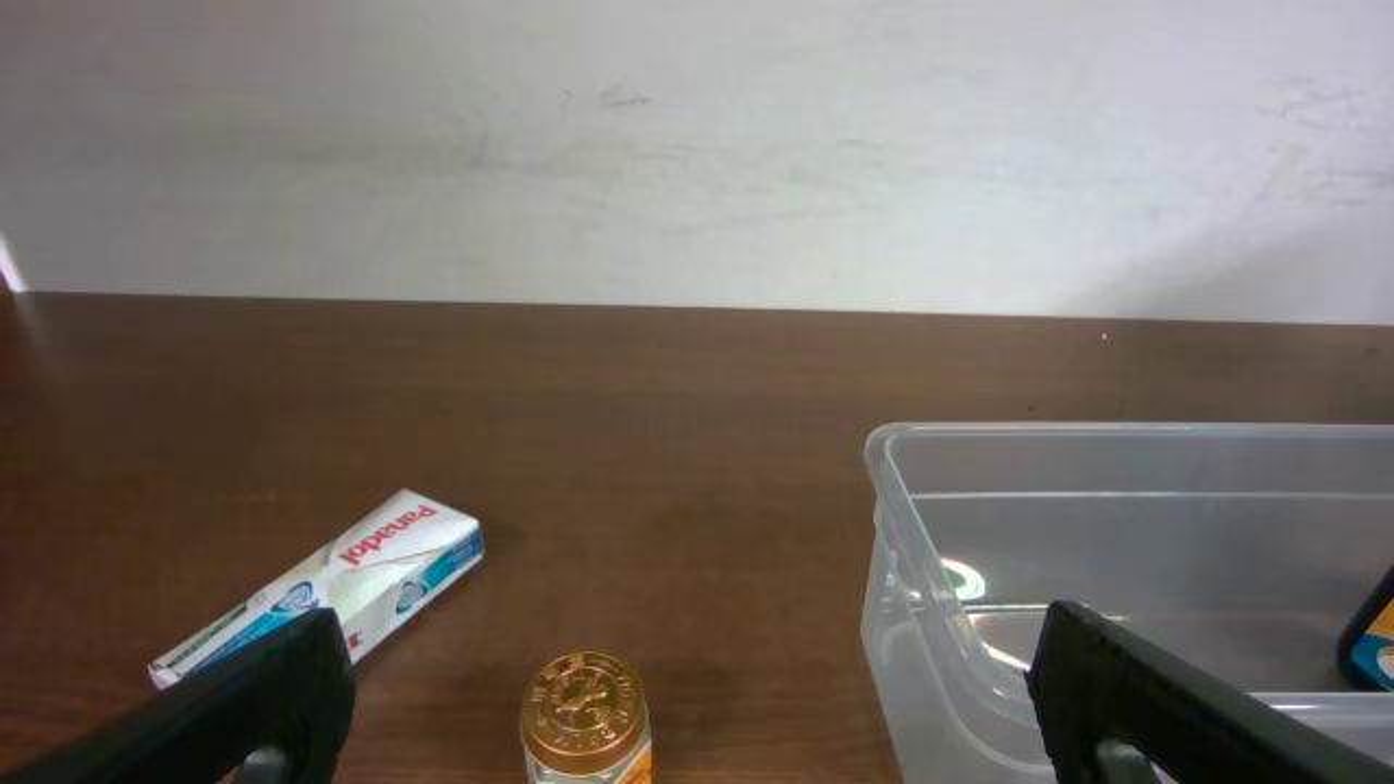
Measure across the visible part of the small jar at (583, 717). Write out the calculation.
Actual span ≈ 4.0 cm
Opposite edges: (521, 717), (647, 717)
Span in pixels = 647 - 521 = 126 px
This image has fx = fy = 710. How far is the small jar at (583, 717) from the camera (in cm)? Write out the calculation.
Depth = focal length · actual span / span in pixels = 710 · 4.0 / 126 = 22.5 cm
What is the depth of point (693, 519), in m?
0.386
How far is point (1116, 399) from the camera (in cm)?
52.5
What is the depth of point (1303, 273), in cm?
64.8
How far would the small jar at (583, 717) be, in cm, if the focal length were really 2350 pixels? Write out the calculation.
Depth = focal length · actual span / span in pixels = 2350 · 4.0 / 126 = 74.6 cm
